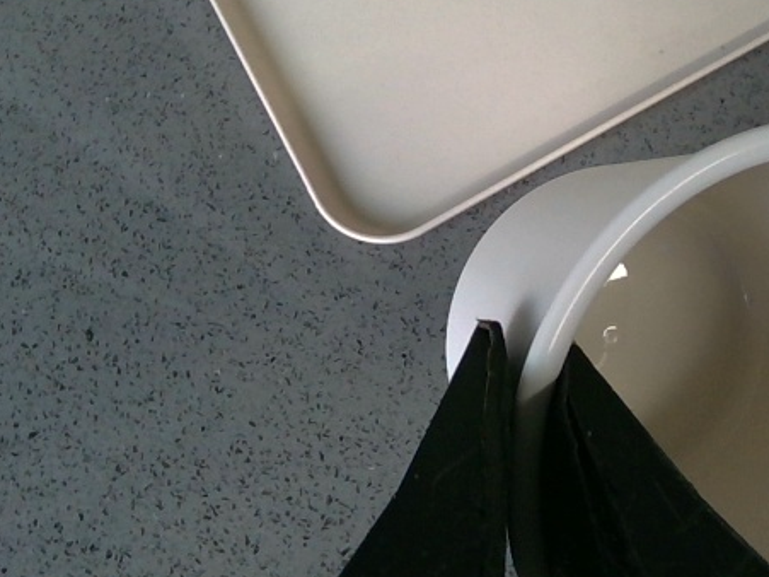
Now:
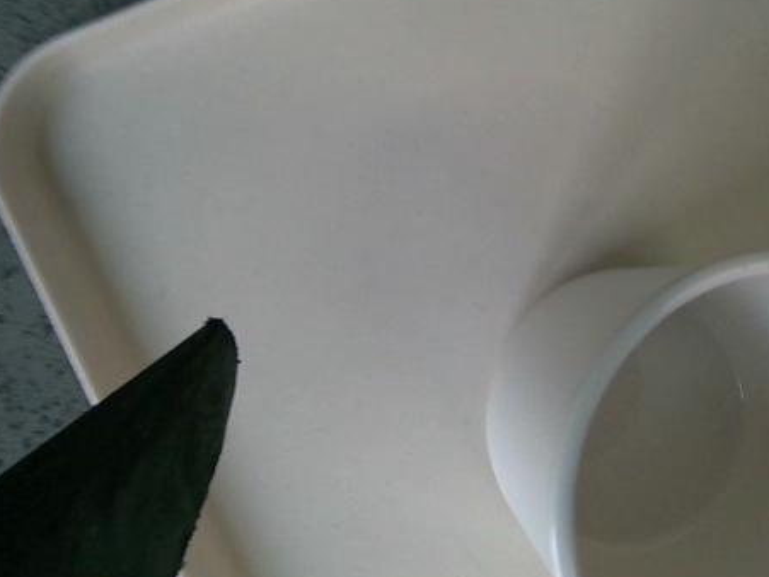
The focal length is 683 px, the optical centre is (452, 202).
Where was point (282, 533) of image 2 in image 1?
[338, 117]
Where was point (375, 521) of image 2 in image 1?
[394, 110]
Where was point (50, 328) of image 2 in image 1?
[211, 21]
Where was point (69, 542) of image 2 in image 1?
on the gripper
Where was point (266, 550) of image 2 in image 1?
[329, 127]
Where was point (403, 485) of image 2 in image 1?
[410, 91]
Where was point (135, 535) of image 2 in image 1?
on the gripper
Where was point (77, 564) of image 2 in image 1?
on the gripper
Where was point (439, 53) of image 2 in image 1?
out of view
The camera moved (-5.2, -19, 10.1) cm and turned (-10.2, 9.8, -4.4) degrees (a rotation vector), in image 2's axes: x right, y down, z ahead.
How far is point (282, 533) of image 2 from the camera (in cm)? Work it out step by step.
Match in image 1: (338, 117)
Lens distortion: small
With the camera's turn undone = (338, 117) rotated by (10.2, -9.8, 4.4) degrees = (218, -32)
Parallax in y = -32 - 533 = -565 px
Pixels from centre = -32 - 202 = -234 px
Depth = (focal length · move down - pixels from centre · move ahead) / parallax = (683 · (-19) - (-234) · 10.1) / (-565) = (-12977 - (-2363.4)) / (-565) = -10613.6 / (-565) = 18.8 cm
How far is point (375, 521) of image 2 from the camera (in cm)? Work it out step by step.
Match in image 1: (394, 110)
Lens distortion: small
With the camera's turn undone = (394, 110) rotated by (10.2, -9.8, 4.4) degrees = (281, -32)
Parallax in y = -32 - 521 = -553 px
Pixels from centre = -32 - 202 = -234 px
Depth = (focal length · move down - pixels from centre · move ahead) / parallax = (683 · (-19) - (-234) · 10.1) / (-553) = (-12977 - (-2363.4)) / (-553) = -10613.6 / (-553) = 19.2 cm
